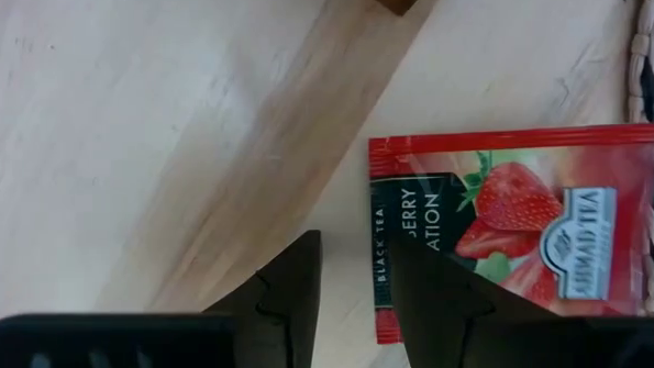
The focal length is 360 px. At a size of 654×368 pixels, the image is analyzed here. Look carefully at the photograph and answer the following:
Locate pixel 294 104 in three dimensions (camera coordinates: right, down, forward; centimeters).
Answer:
(-0.8, -1.9, 8.7)

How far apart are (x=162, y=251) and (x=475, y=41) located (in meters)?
0.094

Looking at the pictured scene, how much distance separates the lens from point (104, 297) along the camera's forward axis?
0.308 ft

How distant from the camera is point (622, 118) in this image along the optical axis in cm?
8.9

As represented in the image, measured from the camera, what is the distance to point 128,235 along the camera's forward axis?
91 millimetres

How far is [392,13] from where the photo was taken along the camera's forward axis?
3.30 inches

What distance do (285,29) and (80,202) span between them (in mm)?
67

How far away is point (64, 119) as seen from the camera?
85mm

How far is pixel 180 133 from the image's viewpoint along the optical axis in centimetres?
8.7

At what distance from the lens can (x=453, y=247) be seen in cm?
9.0

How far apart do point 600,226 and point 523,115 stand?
0.033 metres

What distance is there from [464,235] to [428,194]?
14 millimetres

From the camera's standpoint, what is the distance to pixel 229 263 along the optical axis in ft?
0.308

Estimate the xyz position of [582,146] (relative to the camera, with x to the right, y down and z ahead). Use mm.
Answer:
(61, -9, 85)

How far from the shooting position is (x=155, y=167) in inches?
3.47

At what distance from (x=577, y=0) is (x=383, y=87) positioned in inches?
2.04

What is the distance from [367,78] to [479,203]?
41 millimetres

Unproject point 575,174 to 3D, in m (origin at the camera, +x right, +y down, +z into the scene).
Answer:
(0.060, -0.002, 0.086)
